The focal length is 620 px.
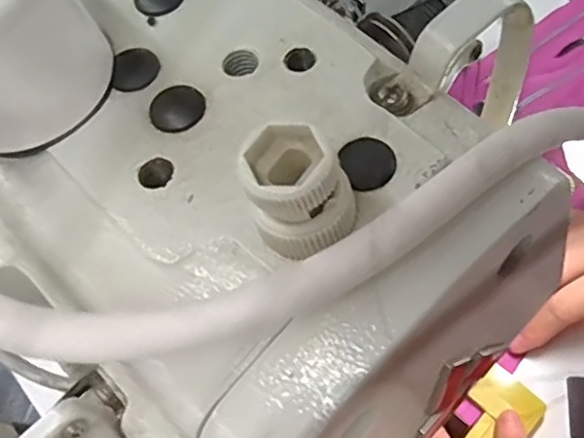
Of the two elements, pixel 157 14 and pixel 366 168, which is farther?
pixel 157 14

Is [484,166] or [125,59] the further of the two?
[125,59]

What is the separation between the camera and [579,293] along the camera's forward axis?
0.317 meters

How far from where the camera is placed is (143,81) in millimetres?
149

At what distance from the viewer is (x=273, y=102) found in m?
0.139

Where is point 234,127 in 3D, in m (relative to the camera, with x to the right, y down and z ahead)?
(-0.012, -0.020, 0.138)

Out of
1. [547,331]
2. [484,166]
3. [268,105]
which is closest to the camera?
[484,166]

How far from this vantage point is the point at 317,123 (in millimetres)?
134

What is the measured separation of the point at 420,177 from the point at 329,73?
34mm

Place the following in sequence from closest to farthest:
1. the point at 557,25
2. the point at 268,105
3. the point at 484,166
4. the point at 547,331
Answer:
the point at 484,166 < the point at 268,105 < the point at 547,331 < the point at 557,25

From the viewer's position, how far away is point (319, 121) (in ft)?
0.441

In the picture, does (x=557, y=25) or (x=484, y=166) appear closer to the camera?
(x=484, y=166)

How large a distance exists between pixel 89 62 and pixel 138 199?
0.114 ft

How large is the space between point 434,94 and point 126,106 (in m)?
0.070

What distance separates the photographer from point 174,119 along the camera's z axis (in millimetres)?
142

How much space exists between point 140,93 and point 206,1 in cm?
3.1

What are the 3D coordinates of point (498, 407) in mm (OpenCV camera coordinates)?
(114, 104, 335)

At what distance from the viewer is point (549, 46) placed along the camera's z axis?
0.442 m

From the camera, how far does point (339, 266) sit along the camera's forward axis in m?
0.109

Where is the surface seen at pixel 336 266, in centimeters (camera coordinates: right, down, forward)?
(0.8, 0.8, 10.9)

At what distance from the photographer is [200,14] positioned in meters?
0.157

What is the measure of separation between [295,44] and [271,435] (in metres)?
0.086

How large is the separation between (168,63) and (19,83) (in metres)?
0.032
